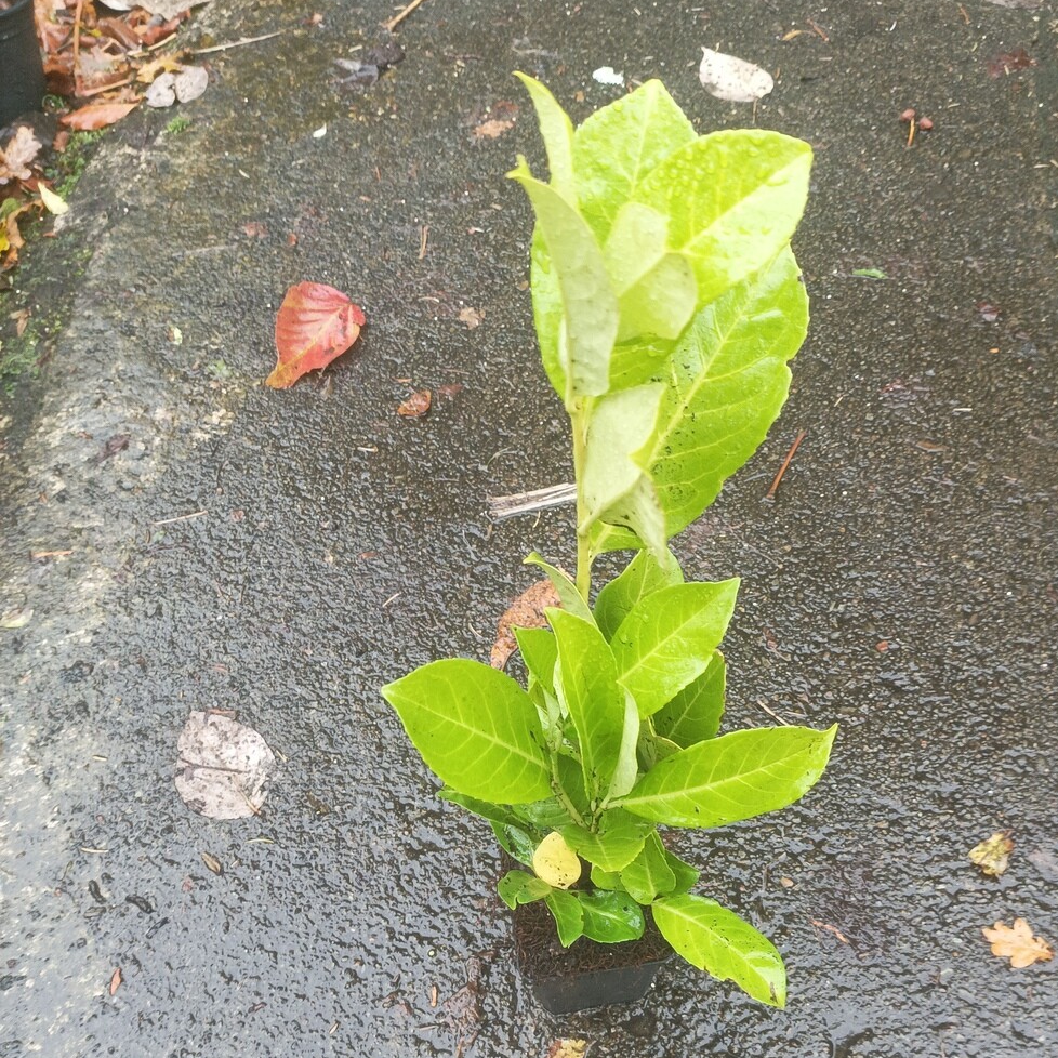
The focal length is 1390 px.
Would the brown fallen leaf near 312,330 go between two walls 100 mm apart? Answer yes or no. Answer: Yes
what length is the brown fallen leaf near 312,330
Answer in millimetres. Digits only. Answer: 101
